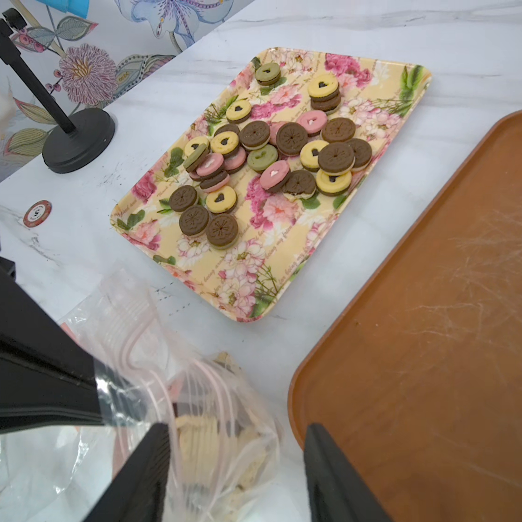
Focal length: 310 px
To line up sideways with the floral tray @ <283, 270>, should the gripper move to the left or to the right? -> Right.
Would the fingertips undershoot the floral tray @ <283, 270> if the gripper advanced 30 cm? Return a boolean. -> False
